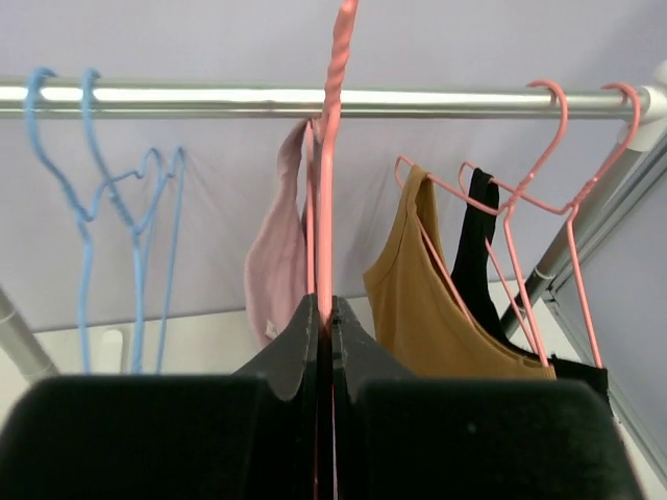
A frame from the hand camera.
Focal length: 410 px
Question: What depth does the camera see the surface at (269, 203) at (centimetres)?
Answer: Relative to the camera, the surface at (269, 203) sits at a depth of 54.7 centimeters.

Question: What's the straight distance from the surface at (130, 111) over to the surface at (550, 136) (centimetres)?
Answer: The surface at (550, 136) lies at a distance from the surface at (130, 111) of about 54.9 centimeters.

Question: Which is further off, the surface at (21, 217) or the surface at (154, 245)?
Answer: Looking at the surface at (21, 217) and the surface at (154, 245), the one further back is the surface at (154, 245).

Question: Please report the distance between the lens and the surface at (58, 202). Give it in centimetres.
Answer: The surface at (58, 202) sits 47.4 centimeters from the camera.

Question: please estimate depth for the surface at (130, 111)
Give it in centimetres.
Answer: Along the camera's viewing axis, the surface at (130, 111) is 21.4 centimeters out.

